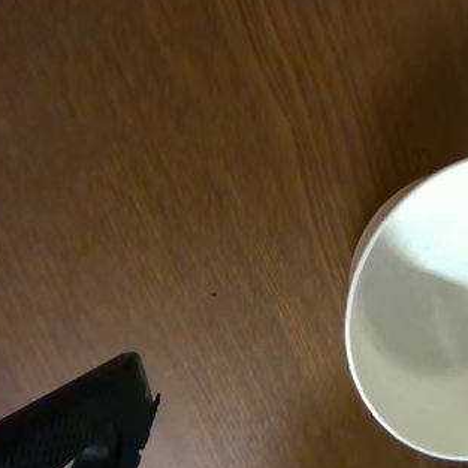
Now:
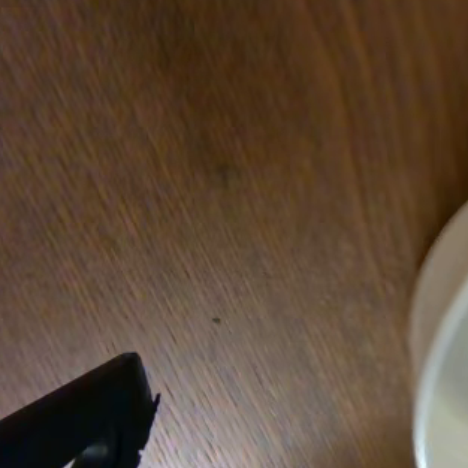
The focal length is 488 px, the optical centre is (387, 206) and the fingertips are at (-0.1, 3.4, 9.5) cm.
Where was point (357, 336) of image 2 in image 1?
[312, 305]
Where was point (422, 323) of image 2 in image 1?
[355, 290]
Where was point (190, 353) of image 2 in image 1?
[195, 318]
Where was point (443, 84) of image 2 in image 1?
[359, 128]
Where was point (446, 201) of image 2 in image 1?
[367, 206]
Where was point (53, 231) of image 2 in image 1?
[106, 236]
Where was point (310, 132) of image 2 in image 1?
[274, 165]
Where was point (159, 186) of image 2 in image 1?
[175, 204]
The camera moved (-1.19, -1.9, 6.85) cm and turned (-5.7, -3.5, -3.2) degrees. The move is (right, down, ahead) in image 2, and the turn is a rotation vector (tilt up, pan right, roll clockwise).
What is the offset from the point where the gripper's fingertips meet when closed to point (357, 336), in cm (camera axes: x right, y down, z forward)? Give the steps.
In image 1: (312, 305)
Lens distortion: small
Corrected for the turn = (312, 305) rotated by (5.7, 3.5, 3.2) degrees = (339, 251)
Shift in y = 251 - 336 = -85 px
Pixels from centre = 251 - 206 = 45 px
Depth = (focal length · move down - pixels from centre · move ahead) / shift = (488 · (-1.9) - 45 · 6.85) / (-85) = (-927.2 - 308.25) / (-85) = -1235.45 / (-85) = 14.5 cm
Right of the camera = (x - centre x) · depth / focal length = (357 - 387) · 14.5 / 488 = -0.9 cm
Down from the camera = (y - centre y) · depth / focal length = (336 - 206) · 14.5 / 488 = 3.9 cm
From the fingertips = (right, down, depth) - fingertips = (-0.9, 3.9, 14.5) - (-0.1, 3.4, 9.5) = (-0.8, 0.5, 5.0) cm
Between the fingers? no
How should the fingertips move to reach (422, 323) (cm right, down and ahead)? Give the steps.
In image 1: (355, 290)
Lens distortion: small
Corrected for the turn = (355, 290) rotated by (5.7, 3.5, 3.2) degrees = (382, 240)
Shift in y = 240 - 323 = -83 px
Pixels from centre = 240 - 206 = 34 px
Depth = (focal length · move down - pixels from centre · move ahead) / shift = (488 · (-1.9) - 34 · 6.85) / (-83) = (-927.2 - 232.9) / (-83) = -1160.1 / (-83) = 14.0 cm
Right of the camera = (x - centre x) · depth / focal length = (422 - 387) · 14.0 / 488 = 1.0 cm
Down from the camera = (y - centre y) · depth / focal length = (323 - 206) · 14.0 / 488 = 3.4 cm
From the fingertips = (right, down, depth) - fingertips = (1.0, 3.4, 14.0) - (-0.1, 3.4, 9.5) = (1.1, 0.0, 4.5) cm
Between the fingers? no
